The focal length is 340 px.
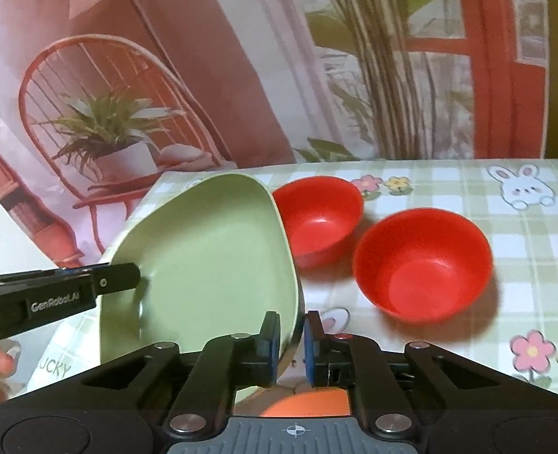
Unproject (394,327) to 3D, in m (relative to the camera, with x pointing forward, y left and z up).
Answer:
(0.288, -0.102, -0.089)

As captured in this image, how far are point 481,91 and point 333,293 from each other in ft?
1.05

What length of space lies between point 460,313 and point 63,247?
1.01m

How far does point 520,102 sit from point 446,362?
441 millimetres

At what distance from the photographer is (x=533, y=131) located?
37.6cm

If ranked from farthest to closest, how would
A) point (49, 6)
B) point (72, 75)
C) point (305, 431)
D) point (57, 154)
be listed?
point (57, 154)
point (72, 75)
point (49, 6)
point (305, 431)

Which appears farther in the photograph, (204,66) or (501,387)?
(204,66)

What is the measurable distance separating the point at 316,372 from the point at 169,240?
148 mm

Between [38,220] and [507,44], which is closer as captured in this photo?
[507,44]

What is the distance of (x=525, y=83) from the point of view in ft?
1.10

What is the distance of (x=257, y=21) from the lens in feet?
1.29

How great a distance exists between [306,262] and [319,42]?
0.28m

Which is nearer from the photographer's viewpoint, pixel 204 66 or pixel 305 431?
pixel 305 431

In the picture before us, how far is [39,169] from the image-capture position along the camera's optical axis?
0.69 meters

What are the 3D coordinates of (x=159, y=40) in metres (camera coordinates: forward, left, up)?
(0.433, 0.174, 0.269)

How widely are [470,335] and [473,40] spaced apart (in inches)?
13.14

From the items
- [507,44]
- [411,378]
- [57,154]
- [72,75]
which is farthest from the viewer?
[57,154]

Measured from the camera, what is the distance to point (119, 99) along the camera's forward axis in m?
0.53

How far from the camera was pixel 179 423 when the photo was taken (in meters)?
0.05

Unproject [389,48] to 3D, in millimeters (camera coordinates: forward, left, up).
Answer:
(380, -136, 224)

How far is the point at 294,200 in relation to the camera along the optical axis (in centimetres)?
40.0

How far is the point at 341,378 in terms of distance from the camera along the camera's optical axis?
90mm

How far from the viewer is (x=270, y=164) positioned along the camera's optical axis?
0.60 m
